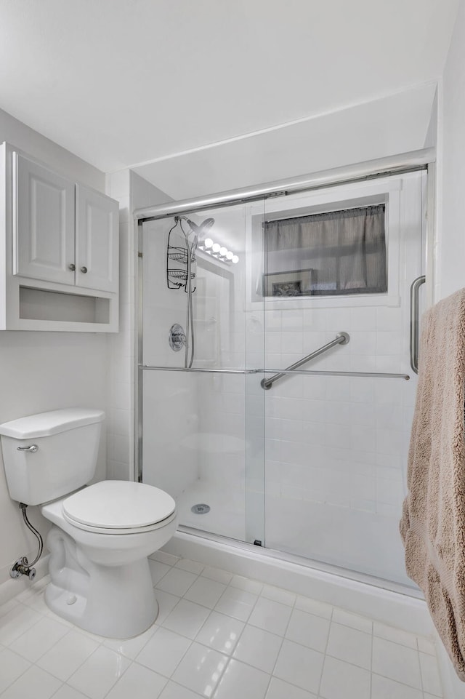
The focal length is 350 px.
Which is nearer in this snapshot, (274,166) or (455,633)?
(455,633)

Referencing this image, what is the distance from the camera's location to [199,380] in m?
2.00

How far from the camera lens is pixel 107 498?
1468mm

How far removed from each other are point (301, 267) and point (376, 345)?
61 centimetres

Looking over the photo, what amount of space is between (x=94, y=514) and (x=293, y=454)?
1.29m

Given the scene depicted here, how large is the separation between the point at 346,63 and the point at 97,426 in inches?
72.2

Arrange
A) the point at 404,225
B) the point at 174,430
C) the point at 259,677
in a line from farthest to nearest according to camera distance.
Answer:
the point at 174,430 → the point at 404,225 → the point at 259,677

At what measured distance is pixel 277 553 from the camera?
169cm

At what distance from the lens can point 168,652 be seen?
1277 mm

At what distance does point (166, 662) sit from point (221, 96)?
7.10 feet

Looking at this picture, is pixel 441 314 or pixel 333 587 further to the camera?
pixel 333 587

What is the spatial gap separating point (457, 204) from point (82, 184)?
1582mm

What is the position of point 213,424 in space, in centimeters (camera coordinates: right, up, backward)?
(-11, -43, -202)

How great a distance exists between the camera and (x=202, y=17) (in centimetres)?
110

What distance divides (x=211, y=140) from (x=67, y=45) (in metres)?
0.71

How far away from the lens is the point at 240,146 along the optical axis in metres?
1.77

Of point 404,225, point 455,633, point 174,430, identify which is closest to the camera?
point 455,633

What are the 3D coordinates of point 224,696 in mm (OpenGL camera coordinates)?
(-24, -1109, -1122)

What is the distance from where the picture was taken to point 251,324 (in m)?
1.82

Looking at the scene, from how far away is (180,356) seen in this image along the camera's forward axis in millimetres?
2016

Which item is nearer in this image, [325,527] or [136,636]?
[136,636]

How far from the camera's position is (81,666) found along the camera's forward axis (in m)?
1.22

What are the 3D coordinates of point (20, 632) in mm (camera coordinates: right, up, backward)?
(-818, -1092, -1355)
